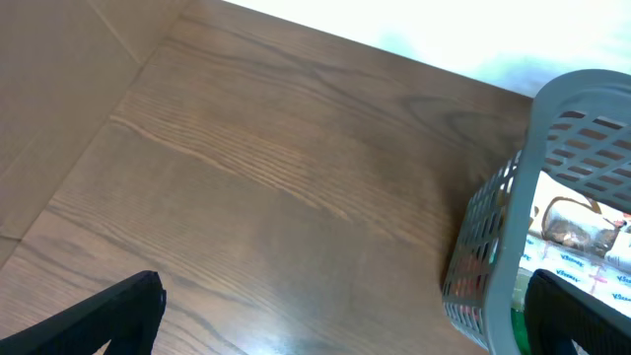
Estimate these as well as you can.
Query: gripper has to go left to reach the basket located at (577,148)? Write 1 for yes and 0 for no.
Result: 0
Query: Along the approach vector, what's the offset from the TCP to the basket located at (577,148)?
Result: 10.7 inches forward.
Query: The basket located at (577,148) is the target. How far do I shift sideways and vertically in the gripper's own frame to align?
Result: 11.7 inches right, then 2.3 inches down.
